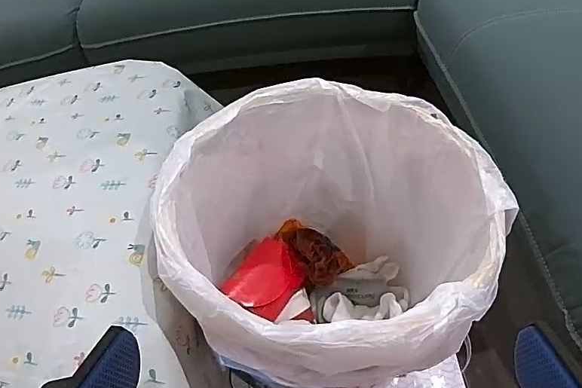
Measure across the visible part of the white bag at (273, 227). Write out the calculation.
Actual span: about 23.6 cm
Opposite edges: (151, 203), (498, 272)
Span in pixels = sqrt((498 - 151)^2 + (272 - 203)^2) = 354 px
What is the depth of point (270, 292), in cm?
42.3
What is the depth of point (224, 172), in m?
0.395
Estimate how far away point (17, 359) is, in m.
0.258
